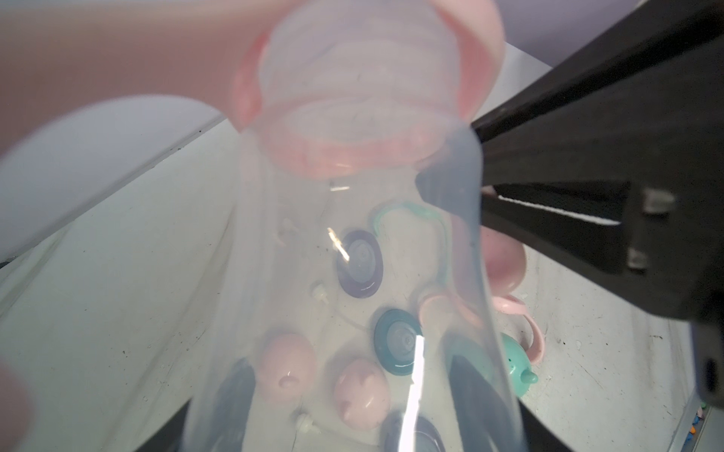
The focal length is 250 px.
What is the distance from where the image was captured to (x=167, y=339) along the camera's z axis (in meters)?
0.317

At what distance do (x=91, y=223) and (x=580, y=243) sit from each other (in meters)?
0.555

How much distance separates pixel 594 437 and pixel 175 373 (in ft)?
1.549

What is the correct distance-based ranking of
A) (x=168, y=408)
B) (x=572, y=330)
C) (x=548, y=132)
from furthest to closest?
(x=572, y=330) → (x=168, y=408) → (x=548, y=132)

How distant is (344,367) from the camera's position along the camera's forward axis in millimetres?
202

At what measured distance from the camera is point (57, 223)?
39.7 cm

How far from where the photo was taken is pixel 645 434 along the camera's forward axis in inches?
10.69

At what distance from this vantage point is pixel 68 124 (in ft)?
1.115

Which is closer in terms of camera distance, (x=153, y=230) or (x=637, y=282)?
(x=637, y=282)

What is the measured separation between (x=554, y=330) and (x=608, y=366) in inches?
2.44

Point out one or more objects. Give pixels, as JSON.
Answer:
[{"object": "clear bottle", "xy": [352, 254]}]

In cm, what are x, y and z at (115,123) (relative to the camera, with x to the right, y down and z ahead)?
(-35.5, -13.8, 37.5)

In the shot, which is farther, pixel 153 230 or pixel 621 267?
pixel 153 230

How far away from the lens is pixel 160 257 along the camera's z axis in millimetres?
358

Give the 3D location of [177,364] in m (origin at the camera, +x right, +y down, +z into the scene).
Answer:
(-0.215, 0.160, 0.306)

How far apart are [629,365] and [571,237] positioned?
36.3 centimetres

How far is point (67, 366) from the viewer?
0.307 metres

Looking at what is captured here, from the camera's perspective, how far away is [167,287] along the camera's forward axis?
13.45 inches
